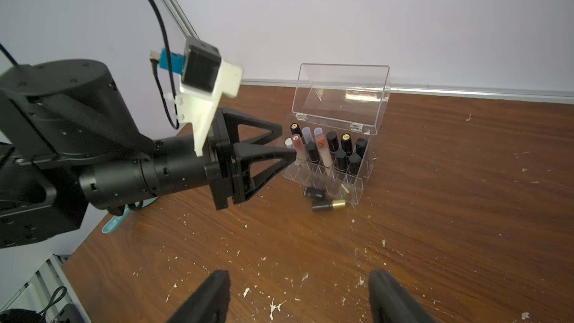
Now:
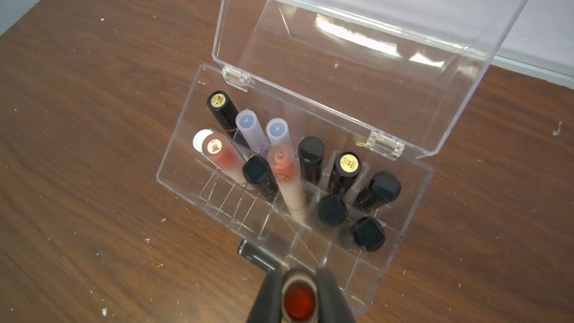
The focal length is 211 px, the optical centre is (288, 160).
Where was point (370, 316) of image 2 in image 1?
[371, 211]
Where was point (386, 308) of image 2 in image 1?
[378, 206]
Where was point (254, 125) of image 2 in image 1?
[308, 131]
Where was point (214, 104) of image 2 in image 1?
[292, 127]
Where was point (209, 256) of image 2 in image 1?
[290, 198]
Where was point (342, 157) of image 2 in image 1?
[343, 135]
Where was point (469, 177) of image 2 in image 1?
[420, 147]
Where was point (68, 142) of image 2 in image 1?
hidden
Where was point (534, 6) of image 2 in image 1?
[434, 65]
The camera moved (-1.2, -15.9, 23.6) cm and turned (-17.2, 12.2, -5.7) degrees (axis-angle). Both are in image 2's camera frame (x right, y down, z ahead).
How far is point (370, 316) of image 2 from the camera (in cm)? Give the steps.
Same point in image 1: (371, 211)
Lens distortion: small, but non-square pixels can throw off triangulation
Depth by eye ≈ 19.1 cm
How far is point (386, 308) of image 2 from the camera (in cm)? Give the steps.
Same point in image 1: (378, 206)
Lens distortion: small, but non-square pixels can throw off triangulation
Depth by eye ≈ 19.2 cm
